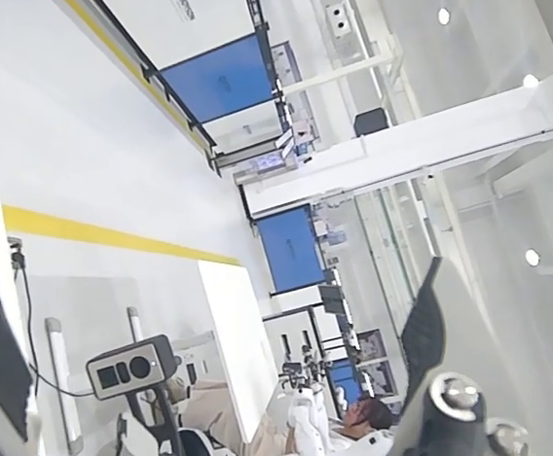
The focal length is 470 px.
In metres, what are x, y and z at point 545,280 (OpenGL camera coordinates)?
(3.213, -0.641, -6.039)

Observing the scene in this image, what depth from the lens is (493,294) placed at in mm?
6387

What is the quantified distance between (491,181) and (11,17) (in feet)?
19.679

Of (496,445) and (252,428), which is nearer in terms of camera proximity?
(496,445)

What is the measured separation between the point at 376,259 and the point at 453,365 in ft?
22.939

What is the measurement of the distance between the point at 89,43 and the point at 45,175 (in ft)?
4.321

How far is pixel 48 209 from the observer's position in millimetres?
1864

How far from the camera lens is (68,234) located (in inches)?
78.00

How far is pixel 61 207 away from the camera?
1981mm

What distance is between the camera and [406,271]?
6865 mm

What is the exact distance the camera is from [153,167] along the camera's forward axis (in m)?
3.442

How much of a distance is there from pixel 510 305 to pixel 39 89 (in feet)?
20.126

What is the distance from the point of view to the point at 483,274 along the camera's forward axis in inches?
253.40

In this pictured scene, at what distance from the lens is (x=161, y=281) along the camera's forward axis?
296.1 centimetres

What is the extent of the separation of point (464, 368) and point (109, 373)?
32.8cm

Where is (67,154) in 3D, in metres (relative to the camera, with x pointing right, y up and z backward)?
(-1.017, 0.369, -2.172)

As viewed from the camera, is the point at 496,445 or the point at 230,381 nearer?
the point at 496,445

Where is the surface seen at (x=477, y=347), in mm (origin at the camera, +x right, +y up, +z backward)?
(40, -24, -99)

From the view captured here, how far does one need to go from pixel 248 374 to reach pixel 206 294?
15.27 inches

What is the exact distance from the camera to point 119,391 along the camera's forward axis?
0.355 m

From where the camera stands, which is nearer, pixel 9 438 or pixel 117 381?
pixel 9 438

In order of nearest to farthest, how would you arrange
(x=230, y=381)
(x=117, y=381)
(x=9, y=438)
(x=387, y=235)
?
(x=9, y=438) < (x=117, y=381) < (x=230, y=381) < (x=387, y=235)

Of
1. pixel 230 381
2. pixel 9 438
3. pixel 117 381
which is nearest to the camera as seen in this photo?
pixel 9 438
